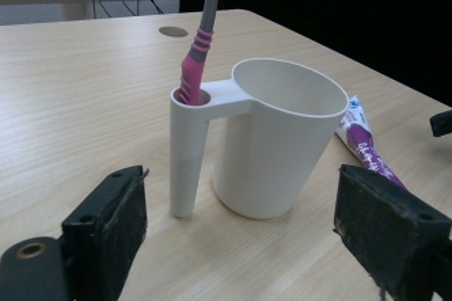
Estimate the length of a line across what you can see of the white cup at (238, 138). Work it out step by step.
Physical size ~ 9.7 cm
Edge pixels: (170, 138), (331, 138)
Size in pixels = 331 - 170 = 161 px
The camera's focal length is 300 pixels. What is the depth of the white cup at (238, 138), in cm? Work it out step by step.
Depth = focal length * physical size / size in pixels = 300 * 9.7 / 161 = 18.1 cm
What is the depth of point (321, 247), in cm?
21.5
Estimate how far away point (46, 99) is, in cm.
29.3
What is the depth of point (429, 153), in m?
0.337
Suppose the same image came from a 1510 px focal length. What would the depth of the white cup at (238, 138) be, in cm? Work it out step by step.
Depth = focal length * physical size / size in pixels = 1510 * 9.7 / 161 = 91.0 cm
